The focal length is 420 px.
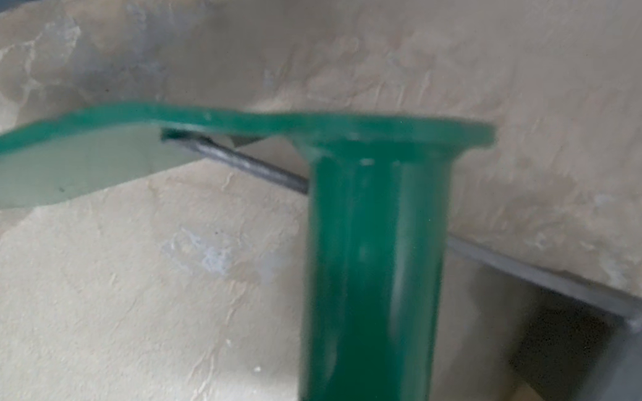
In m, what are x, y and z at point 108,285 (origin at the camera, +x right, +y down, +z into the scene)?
(-0.074, 0.027, 0.141)

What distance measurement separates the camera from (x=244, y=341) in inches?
5.32

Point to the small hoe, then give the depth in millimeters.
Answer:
(628,367), 94 millimeters

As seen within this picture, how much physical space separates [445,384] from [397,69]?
0.092 meters

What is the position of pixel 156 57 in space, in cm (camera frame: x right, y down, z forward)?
(-5.7, -4.6, 14.2)

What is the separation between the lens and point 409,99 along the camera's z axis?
13.3 cm

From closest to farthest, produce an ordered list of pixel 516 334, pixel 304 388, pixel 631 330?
pixel 304 388, pixel 631 330, pixel 516 334

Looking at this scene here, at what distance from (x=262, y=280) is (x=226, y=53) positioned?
2.82 inches

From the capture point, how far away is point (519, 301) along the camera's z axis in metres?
0.127

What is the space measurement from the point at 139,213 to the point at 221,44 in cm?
6.1

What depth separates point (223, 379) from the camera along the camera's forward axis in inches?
5.33

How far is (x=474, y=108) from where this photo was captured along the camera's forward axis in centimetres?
13.1

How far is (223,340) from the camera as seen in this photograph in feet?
0.446

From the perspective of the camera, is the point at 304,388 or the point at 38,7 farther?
the point at 38,7

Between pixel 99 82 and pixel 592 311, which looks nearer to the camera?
pixel 592 311

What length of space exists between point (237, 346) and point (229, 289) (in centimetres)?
1.8

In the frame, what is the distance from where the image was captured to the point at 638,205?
4.94 inches

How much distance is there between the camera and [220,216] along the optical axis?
138mm
